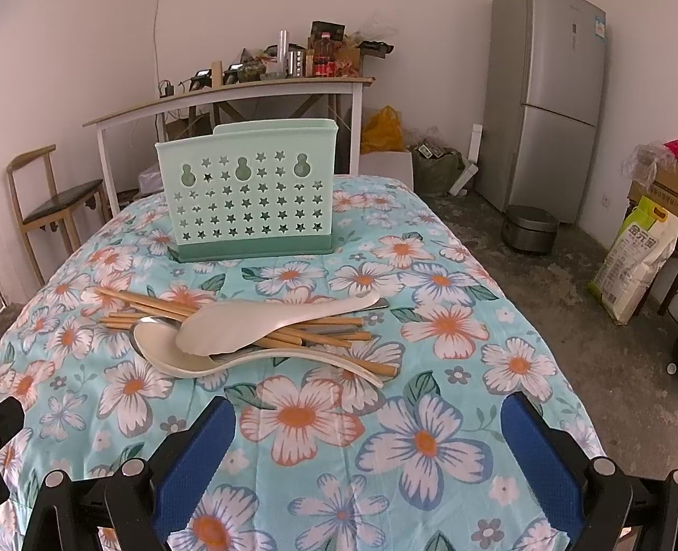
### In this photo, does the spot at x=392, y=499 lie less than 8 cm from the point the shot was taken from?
no

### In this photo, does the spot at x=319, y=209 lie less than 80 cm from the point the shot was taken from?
yes

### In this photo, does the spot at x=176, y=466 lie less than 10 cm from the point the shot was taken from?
yes

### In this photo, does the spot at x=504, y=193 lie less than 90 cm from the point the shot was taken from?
no

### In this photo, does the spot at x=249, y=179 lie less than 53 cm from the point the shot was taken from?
yes

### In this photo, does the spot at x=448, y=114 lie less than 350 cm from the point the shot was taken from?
yes

